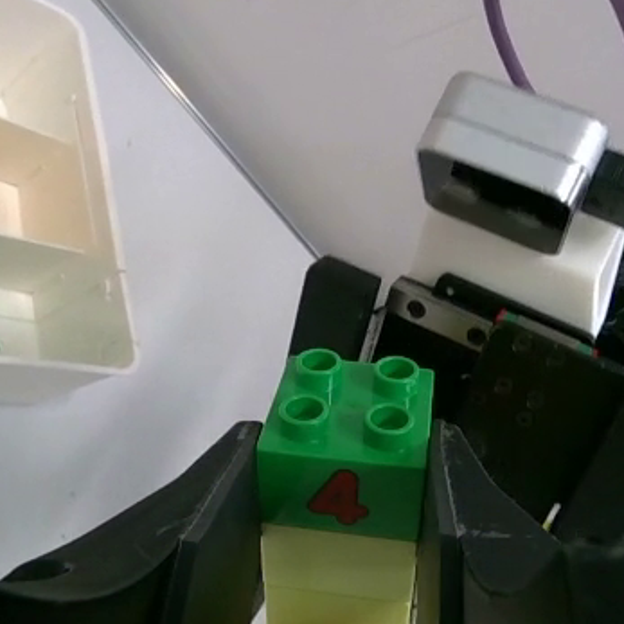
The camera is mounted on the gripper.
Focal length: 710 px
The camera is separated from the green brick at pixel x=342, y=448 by 5 in.
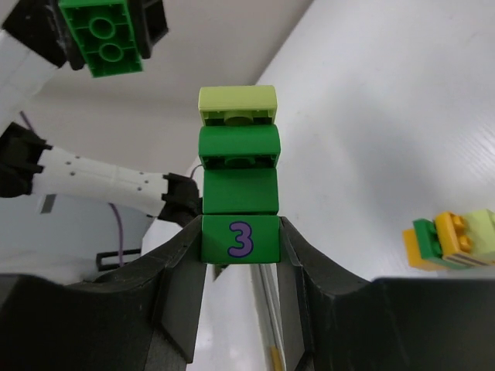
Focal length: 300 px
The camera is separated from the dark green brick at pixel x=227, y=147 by 5 in.
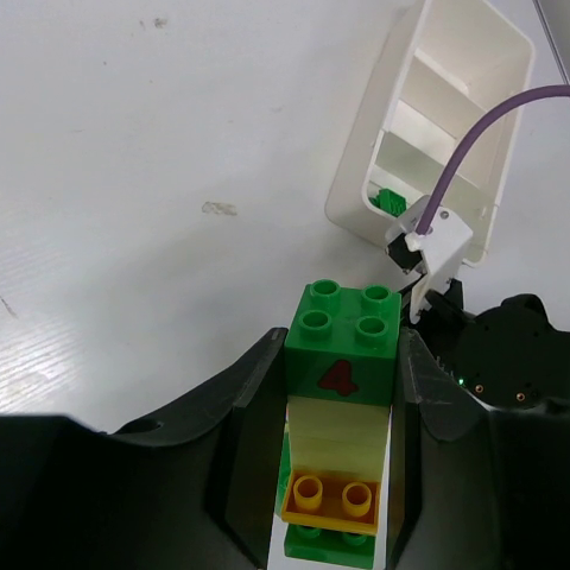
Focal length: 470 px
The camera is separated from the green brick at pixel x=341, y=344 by 5 in.
